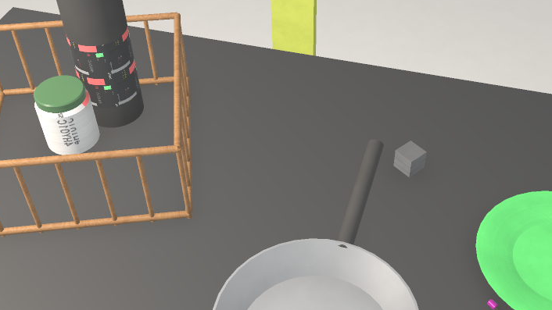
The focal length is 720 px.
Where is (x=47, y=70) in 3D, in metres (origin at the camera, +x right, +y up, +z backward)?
(-0.389, 0.144, -1.241)

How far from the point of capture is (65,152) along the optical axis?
107.8 centimetres

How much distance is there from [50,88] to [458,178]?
1.976ft

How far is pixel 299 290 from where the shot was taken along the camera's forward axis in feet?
2.94

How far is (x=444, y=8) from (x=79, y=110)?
212.4 cm

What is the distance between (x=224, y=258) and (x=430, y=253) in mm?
271

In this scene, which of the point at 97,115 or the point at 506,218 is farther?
the point at 97,115

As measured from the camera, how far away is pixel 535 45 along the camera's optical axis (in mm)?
2671

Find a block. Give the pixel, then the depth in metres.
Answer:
[410,158], 1.019 metres

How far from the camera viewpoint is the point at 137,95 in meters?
1.13

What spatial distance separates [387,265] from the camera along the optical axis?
87.0 cm

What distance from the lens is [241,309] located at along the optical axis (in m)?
0.87

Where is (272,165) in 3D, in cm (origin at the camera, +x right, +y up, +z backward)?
(-0.5, -1.6, -106.2)

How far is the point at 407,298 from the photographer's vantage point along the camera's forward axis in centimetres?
84.2

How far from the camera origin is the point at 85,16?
99.0 centimetres

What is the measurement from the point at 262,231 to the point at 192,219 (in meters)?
0.10

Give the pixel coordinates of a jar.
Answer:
(66,115)
